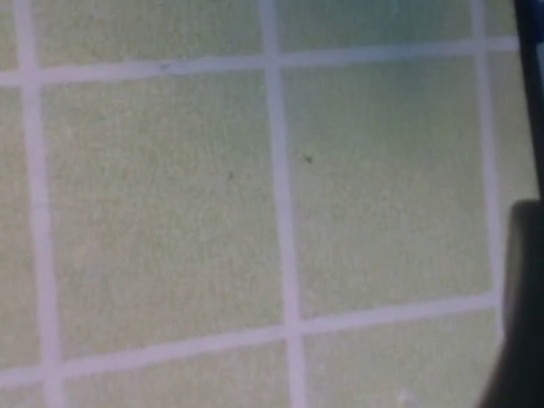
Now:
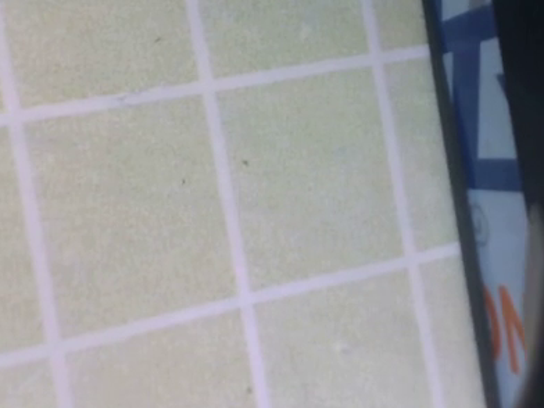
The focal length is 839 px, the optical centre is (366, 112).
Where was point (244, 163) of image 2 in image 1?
[307, 160]
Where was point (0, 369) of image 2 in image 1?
out of view
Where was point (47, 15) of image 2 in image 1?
out of view
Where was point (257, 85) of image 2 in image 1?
[331, 65]
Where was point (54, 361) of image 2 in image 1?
[52, 386]
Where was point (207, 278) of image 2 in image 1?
[249, 299]
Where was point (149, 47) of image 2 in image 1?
[204, 6]
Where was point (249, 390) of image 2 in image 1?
out of view
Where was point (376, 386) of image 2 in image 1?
out of view
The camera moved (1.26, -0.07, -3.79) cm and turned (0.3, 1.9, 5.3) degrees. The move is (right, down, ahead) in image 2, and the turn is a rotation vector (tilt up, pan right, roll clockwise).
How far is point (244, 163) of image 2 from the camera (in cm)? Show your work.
Match in image 1: (307, 160)
Lens distortion: small
With the camera's turn undone = (307, 160) rotated by (-0.3, -1.9, -5.3) degrees = (284, 171)
Shift in x = 284 − 244 = 40 px
Pixels from centre = 284 − 366 = -82 px
Depth = (focal length × move right − pixels from centre × move ahead) ÷ shift = (839 × 1.26 − (-82) × (-3.79)) ÷ 40 = (1057.14 − 310.78) ÷ 40 = 746.36 ÷ 40 = 18.7 cm
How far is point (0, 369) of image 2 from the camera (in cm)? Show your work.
Match in image 1: out of view, so can't triangulate
Estimated depth ≈ 17.4 cm
